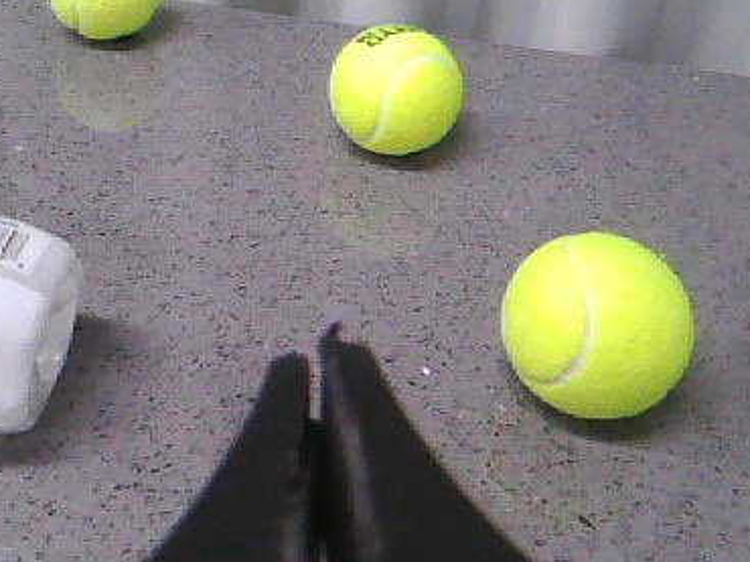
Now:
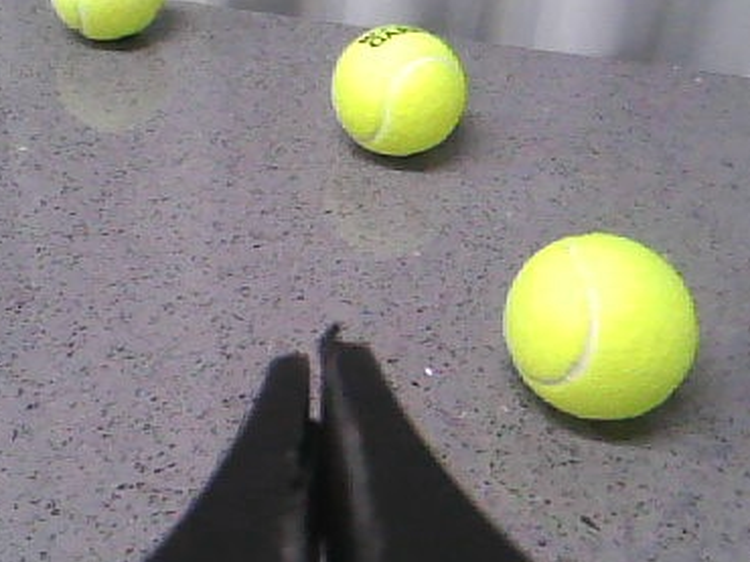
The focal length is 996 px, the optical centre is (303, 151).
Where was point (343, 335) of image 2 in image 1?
[342, 335]
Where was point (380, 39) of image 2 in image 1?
[377, 38]
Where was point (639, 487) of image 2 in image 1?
[636, 486]
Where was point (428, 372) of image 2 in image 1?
[426, 371]
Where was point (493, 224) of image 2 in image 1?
[490, 223]
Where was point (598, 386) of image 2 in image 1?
[596, 385]
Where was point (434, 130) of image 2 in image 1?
[432, 129]
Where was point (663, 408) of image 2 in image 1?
[660, 407]
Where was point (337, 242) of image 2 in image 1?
[334, 242]
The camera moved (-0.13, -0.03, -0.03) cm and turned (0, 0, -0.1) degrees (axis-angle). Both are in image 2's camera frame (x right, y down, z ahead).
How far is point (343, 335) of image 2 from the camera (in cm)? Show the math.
Same point in image 1: (342, 335)
Lens distortion: small
Without the rotation = (342, 335) rotated by (0, 0, 0.1) degrees = (342, 335)
Parallax in x = 342 - 343 = -1 px, too small to triangulate
Depth by eye ≈ 40.3 cm
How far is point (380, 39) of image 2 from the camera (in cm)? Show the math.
Same point in image 1: (377, 38)
Lens distortion: small
Without the rotation = (377, 38) rotated by (0, 0, 0.1) degrees = (377, 38)
Parallax in x = 377 - 380 = -3 px, too small to triangulate
Depth by eye ≈ 49.4 cm
